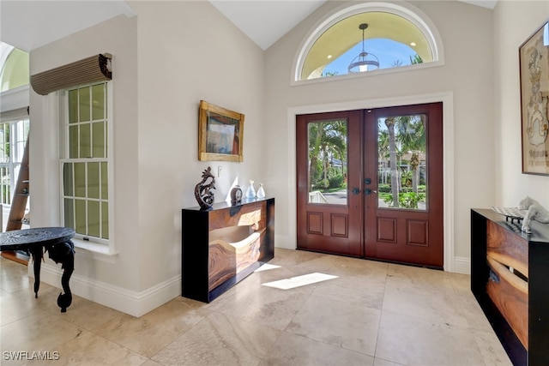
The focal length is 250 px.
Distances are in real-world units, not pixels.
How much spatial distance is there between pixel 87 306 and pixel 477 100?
4.89 metres

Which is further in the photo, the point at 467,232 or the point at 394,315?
the point at 467,232

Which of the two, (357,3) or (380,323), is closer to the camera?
(380,323)

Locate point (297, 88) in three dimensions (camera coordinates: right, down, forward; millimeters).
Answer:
(371, -1539, 4090)

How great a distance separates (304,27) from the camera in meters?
4.05

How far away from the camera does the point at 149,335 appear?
6.45ft

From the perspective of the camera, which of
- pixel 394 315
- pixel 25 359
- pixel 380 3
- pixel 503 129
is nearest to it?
pixel 25 359

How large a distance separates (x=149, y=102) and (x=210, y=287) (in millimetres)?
1885

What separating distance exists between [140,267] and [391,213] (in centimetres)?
318

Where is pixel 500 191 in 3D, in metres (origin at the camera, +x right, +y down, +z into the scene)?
(2.62, 0.10, 2.90)

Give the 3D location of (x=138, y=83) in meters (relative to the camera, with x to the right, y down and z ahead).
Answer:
(-1.21, -0.89, 2.23)

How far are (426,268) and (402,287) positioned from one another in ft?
2.66

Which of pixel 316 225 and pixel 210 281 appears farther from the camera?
pixel 316 225

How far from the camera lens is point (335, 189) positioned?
12.9 ft

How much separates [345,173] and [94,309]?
3.42 metres

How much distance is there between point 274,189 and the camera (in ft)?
14.2

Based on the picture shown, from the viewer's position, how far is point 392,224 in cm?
358

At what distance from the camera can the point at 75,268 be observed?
266 cm

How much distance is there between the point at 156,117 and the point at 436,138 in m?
3.39

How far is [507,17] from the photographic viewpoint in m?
2.64

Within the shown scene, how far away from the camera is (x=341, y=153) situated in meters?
3.86

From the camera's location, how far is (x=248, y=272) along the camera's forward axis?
3.14m

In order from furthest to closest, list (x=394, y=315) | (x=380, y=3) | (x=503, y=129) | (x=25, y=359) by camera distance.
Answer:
(x=380, y=3), (x=503, y=129), (x=394, y=315), (x=25, y=359)
